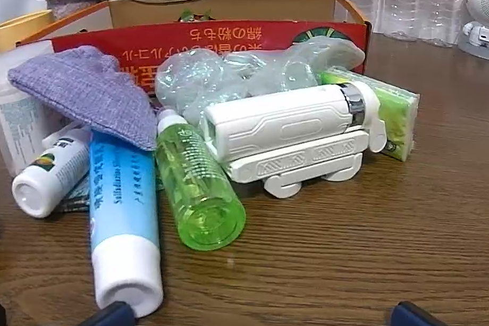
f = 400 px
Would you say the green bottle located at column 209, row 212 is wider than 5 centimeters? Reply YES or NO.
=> NO
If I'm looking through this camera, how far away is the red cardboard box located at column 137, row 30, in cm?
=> 29.2
